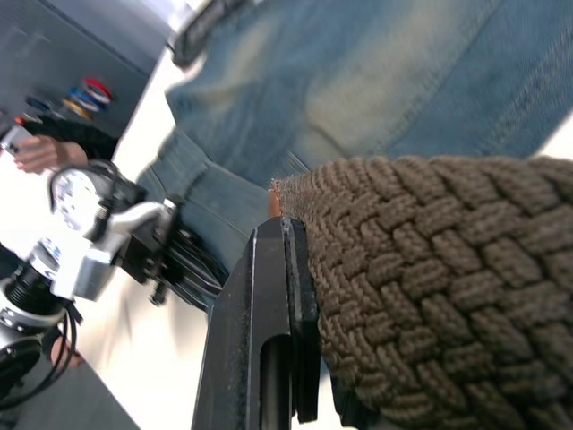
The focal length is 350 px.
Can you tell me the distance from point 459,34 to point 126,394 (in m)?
0.45

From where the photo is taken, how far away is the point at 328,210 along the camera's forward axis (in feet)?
0.22

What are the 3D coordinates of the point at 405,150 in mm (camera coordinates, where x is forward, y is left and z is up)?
(250, -85, 45)

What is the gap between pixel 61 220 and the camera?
27.3 cm

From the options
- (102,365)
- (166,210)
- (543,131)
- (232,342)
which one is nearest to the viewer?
(232,342)

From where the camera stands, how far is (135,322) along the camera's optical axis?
40.5 centimetres

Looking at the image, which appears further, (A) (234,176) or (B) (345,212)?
(A) (234,176)

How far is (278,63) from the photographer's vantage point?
1.174 ft

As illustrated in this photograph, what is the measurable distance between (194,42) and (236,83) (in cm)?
23.8

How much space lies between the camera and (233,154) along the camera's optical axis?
1.169ft

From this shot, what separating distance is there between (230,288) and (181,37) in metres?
0.63

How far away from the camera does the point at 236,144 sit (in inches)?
14.06

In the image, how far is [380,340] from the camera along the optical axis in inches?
2.17

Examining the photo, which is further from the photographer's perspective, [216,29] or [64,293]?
[216,29]

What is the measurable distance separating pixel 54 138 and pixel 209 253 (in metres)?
0.86

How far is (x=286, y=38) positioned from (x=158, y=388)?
38.3 cm

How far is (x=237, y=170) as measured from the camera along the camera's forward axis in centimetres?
34.5

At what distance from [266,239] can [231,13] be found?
527 mm

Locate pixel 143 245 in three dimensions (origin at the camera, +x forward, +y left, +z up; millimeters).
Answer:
(283, 116, -26)

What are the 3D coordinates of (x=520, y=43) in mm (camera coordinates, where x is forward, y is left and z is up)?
(214, -146, 105)

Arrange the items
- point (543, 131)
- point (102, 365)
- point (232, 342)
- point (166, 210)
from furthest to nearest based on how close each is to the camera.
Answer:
1. point (102, 365)
2. point (166, 210)
3. point (543, 131)
4. point (232, 342)

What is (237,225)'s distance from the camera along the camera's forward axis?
0.32 metres

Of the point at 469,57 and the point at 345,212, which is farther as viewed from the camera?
the point at 469,57
